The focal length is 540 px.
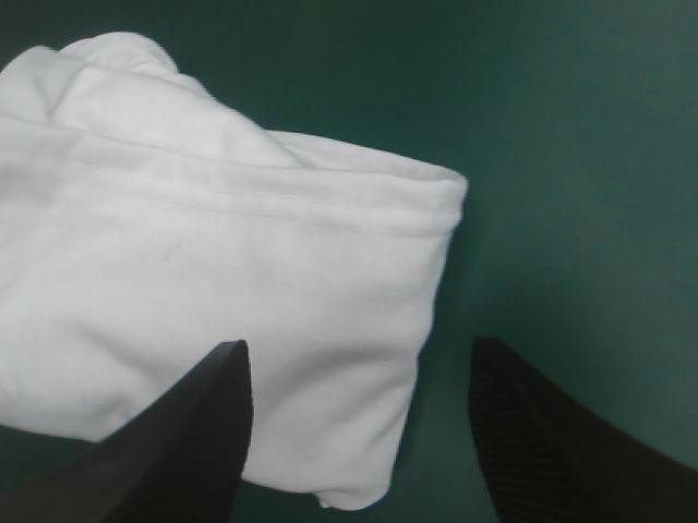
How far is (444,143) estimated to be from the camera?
240mm

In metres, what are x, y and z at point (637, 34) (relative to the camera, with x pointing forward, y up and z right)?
(0.222, 0.082, 0.118)

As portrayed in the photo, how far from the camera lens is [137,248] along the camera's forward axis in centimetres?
21.4

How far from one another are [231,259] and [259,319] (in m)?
0.03

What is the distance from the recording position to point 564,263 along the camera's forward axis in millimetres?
219

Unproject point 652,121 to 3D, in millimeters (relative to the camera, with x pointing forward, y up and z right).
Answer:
(216, 46, 121)

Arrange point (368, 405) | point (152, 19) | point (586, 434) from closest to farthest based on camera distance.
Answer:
point (586, 434) → point (368, 405) → point (152, 19)

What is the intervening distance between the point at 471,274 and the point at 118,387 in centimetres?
15.0

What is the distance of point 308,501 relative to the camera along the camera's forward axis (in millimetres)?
238

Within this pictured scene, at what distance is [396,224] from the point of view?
200mm

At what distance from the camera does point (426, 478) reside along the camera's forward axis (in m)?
0.23

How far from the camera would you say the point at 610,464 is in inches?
2.79

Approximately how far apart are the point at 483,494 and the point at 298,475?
7.5 centimetres

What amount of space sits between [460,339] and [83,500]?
0.18 metres

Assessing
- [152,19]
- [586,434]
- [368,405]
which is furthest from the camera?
[152,19]

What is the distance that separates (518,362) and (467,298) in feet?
0.42

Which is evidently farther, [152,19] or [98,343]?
[152,19]

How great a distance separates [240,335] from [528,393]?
0.14m

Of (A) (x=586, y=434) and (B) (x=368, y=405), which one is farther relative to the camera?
(B) (x=368, y=405)

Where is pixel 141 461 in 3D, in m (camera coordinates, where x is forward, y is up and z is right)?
(0.074, -0.031, -0.028)

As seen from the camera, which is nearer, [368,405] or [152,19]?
[368,405]

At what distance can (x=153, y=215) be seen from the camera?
216 mm

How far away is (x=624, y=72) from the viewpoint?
0.727 feet
